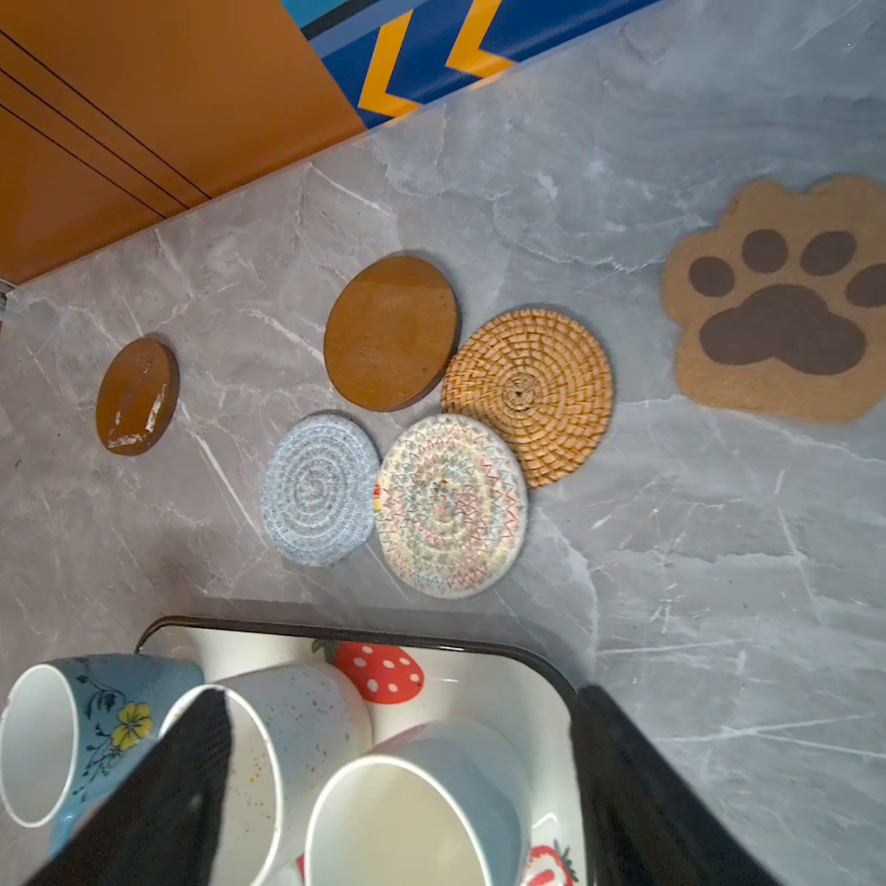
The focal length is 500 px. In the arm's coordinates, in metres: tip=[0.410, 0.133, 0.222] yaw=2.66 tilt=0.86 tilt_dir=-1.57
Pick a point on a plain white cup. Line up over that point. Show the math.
Plain white cup: at (389, 795)
Where the gripper would land: (582, 621)
Offset right in the image ≈ -0.083 m
Offset up in the image ≈ -0.070 m
Image right, in the arm's axes = (cos(yaw), sin(yaw)) = (cos(2.66), sin(2.66)) = (-0.886, 0.463)
Image up, in the arm's axes = (-sin(yaw), cos(yaw)) = (-0.463, -0.886)
Move = offset right × image right + offset up × image up = -0.083 × (-0.886, 0.463) + (-0.070) × (-0.463, -0.886) = (0.106, 0.024) m
New position = tip + move = (0.410, 0.133) + (0.106, 0.024) = (0.516, 0.157) m
Distance to move = √(0.106² + 0.024²) = 0.109 m
Lined up before the move (within 0.02 m)? 0.109 ≥ 0.02, so no
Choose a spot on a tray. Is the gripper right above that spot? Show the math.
Tray: at (492, 684)
Where the gripper would land: (582, 621)
Offset right in the image ≈ -0.050 m
Offset up in the image ≈ -0.033 m
Image right, in the arm's axes = (cos(yaw), sin(yaw)) = (cos(2.66), sin(2.66)) = (-0.886, 0.463)
Image up, in the arm's axes = (-sin(yaw), cos(yaw)) = (-0.463, -0.886)
Move = offset right × image right + offset up × image up = -0.050 × (-0.886, 0.463) + (-0.033) × (-0.463, -0.886) = (0.060, 0.006) m
New position = tip + move = (0.410, 0.133) + (0.060, 0.006) = (0.470, 0.139) m
Distance to move = √(0.060² + 0.006²) = 0.060 m
Lined up (within 0.02 m)? 0.060 ≥ 0.02, so no
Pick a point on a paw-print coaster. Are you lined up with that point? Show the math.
Paw-print coaster: at (797, 290)
Where the gripper would land: (582, 621)
Offset right in the image ≈ 0.121 m
Offset up in the image ≈ 0.153 m
Image right, in the arm's axes = (cos(yaw), sin(yaw)) = (cos(2.66), sin(2.66)) = (-0.886, 0.463)
Image up, in the arm's axes = (-sin(yaw), cos(yaw)) = (-0.463, -0.886)
Move = offset right × image right + offset up × image up = 0.121 × (-0.886, 0.463) + 0.153 × (-0.463, -0.886) = (-0.178, -0.080) m
New position = tip + move = (0.410, 0.133) + (-0.178, -0.080) = (0.232, 0.053) m
Distance to move = √((-0.178)² + (-0.080)²) = 0.195 m
Lined up (within 0.02 m)? 0.195 ≥ 0.02, so no
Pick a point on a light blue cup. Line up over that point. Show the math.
Light blue cup: at (88, 706)
Where the gripper would land: (582, 621)
Offset right in the image ≈ -0.263 m
Offset up in the image ≈ -0.045 m
Image right, in the arm's axes = (cos(yaw), sin(yaw)) = (cos(2.66), sin(2.66)) = (-0.886, 0.463)
Image up, in the arm's axes = (-sin(yaw), cos(yaw)) = (-0.463, -0.886)
Move = offset right × image right + offset up × image up = -0.263 × (-0.886, 0.463) + (-0.045) × (-0.463, -0.886) = (0.254, -0.082) m
New position = tip + move = (0.410, 0.133) + (0.254, -0.082) = (0.664, 0.051) m
Distance to move = √(0.254² + (-0.082)²) = 0.267 m
Lined up before the move (within 0.02 m)? 0.267 ≥ 0.02, so no
